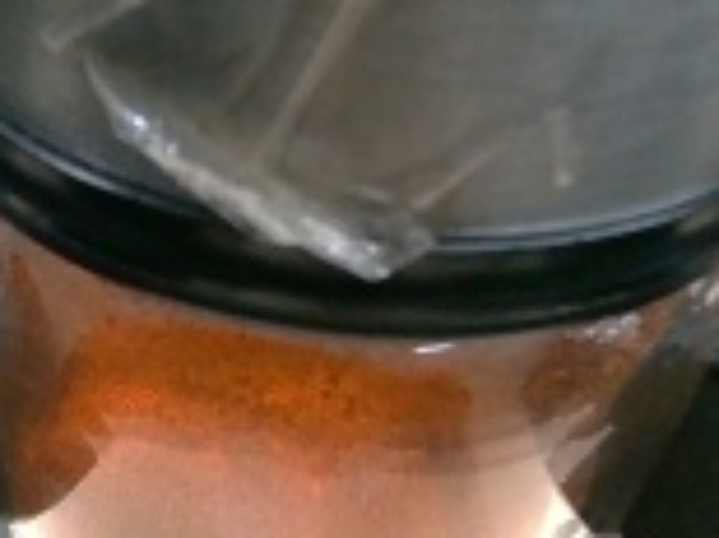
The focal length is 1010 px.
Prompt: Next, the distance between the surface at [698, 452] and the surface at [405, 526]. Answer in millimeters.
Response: 30

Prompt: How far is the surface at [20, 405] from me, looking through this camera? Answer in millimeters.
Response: 70

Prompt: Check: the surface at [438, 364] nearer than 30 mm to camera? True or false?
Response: false

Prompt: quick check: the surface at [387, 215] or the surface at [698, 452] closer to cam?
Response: surface at [387, 215]

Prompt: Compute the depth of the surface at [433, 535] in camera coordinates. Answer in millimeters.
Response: 71

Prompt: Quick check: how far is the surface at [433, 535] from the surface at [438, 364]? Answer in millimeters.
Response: 17

